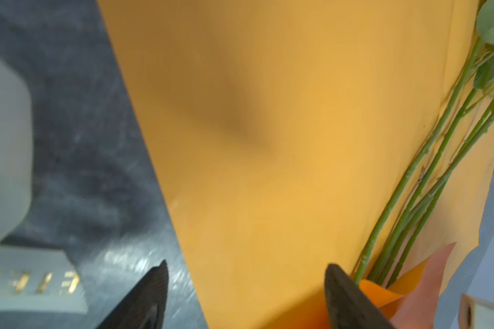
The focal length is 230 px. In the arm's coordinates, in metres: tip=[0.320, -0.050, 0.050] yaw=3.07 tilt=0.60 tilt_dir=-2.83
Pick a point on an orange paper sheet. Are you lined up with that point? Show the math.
Orange paper sheet: at (290, 53)
Spot straight below the gripper: (198, 231)
Gap right in the picture ~ 0.057 m
Gap up in the picture ~ 0.087 m
Picture right, in the arm's axes = (cos(yaw), sin(yaw)) = (cos(3.07), sin(3.07)) = (-0.997, 0.072)
Picture up, in the arm's axes = (-sin(yaw), cos(yaw)) = (-0.072, -0.997)
Move = gap right * picture right + gap up * picture up = 0.057 * (-0.997, 0.072) + 0.087 * (-0.072, -0.997) = (-0.063, -0.083) m
New position = tip + move = (0.320, -0.050) + (-0.063, -0.083) = (0.257, -0.133) m
Length of the move = sqrt((-0.063)**2 + (-0.083)**2) = 0.104 m
Lined up (within 0.02 m)? 0.104 >= 0.02, so no
